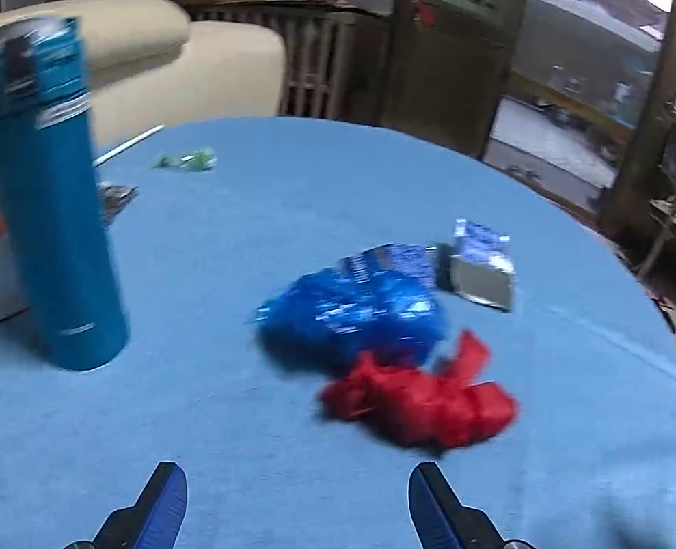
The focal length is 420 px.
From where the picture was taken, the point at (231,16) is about 189.4 centimeters away.
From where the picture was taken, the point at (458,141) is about 228.2 centimeters away.
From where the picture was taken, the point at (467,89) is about 205.8 centimeters away.
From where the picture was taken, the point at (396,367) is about 24.2 centimeters away.
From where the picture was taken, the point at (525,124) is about 264.4 centimeters away.
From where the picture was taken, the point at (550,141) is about 261.0 centimeters away.
